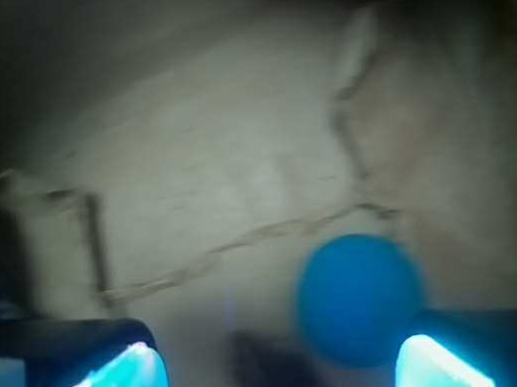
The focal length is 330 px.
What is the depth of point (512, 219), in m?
0.123
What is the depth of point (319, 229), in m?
0.123
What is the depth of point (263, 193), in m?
0.124
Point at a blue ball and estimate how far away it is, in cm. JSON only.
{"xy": [361, 295], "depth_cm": 9.2}
